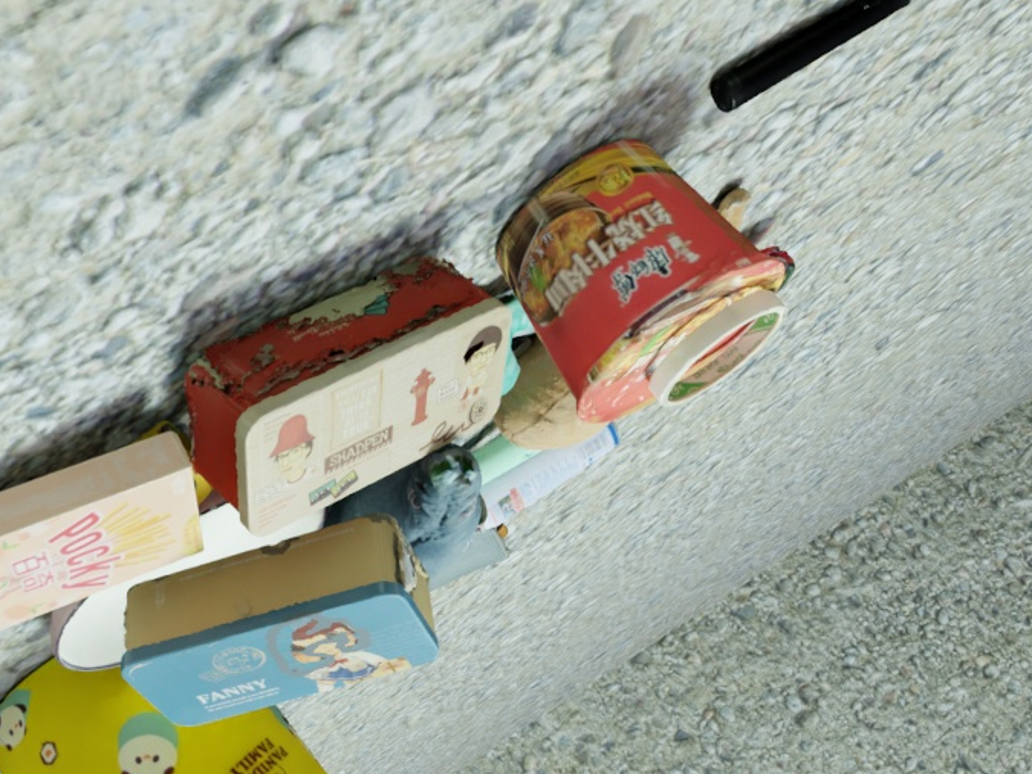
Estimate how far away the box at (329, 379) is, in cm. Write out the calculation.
Opposite edges: (193, 463), (510, 309)
True span ≈ 18.4 cm
Span in the image = sqrt((510 - 193)^2 + (463 - 309)^2) = 352 px
Focal length ≈ 1400 px
Depth = focal length * true span / span in the image = 1400 * 18.4 / 352 = 73.2 cm
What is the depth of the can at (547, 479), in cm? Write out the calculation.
Opposite edges: (481, 525), (617, 433)
True span ≈ 13.1 cm
Span in the image = sqrt((617 - 481)^2 + (525 - 433)^2) = 164 px
Depth = focal length * true span / span in the image = 1400 * 13.1 / 164 = 111.8 cm
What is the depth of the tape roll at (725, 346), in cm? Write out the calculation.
Opposite edges: (652, 394), (780, 298)
True span ≈ 9.0 cm
Span in the image = sqrt((780 - 652)^2 + (394 - 298)^2) = 160 px
Depth = focal length * true span / span in the image = 1400 * 9.0 / 160 = 78.8 cm
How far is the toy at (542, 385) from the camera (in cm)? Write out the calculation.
Opposite edges: (729, 184), (545, 450)
True span ≈ 21.5 cm
Span in the image = sqrt((729 - 545)^2 + (450 - 184)^2) = 323 px
Depth = focal length * true span / span in the image = 1400 * 21.5 / 323 = 93.2 cm
